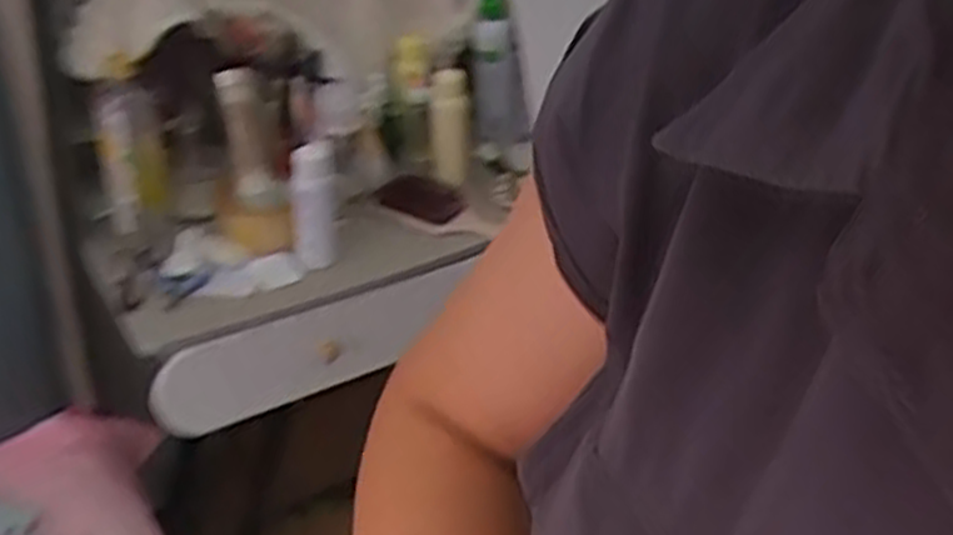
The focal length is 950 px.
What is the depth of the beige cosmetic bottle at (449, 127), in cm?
117.5
